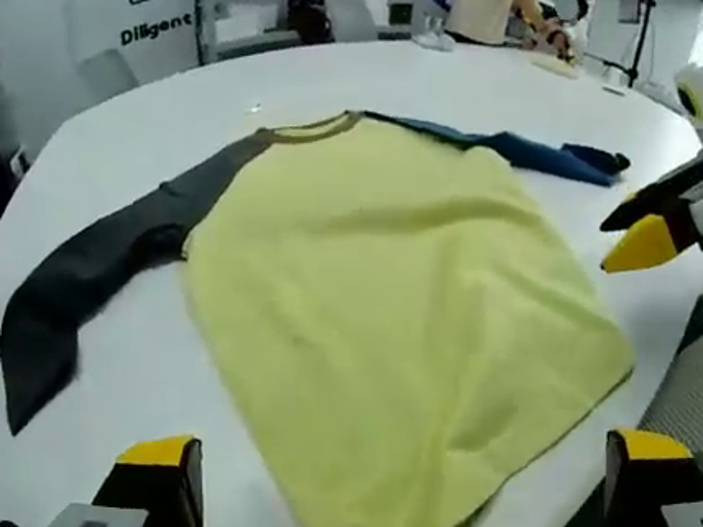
point column 253, row 120 minus the spread garment at pixel column 396, row 334 depth (mm) ... 257
the desk at pixel column 363, row 71 depth (from camera) (mm) ... 676
point column 215, row 25 z-depth (mm) ... 1542
estimated depth of point column 590, row 366 (mm) ... 170
range to point column 628, row 419 (mm) ... 142
point column 546, row 256 depth (mm) ... 239
point column 110, row 316 distance from viewpoint (mm) ... 209
point column 174, row 368 depth from viewpoint (mm) ... 182
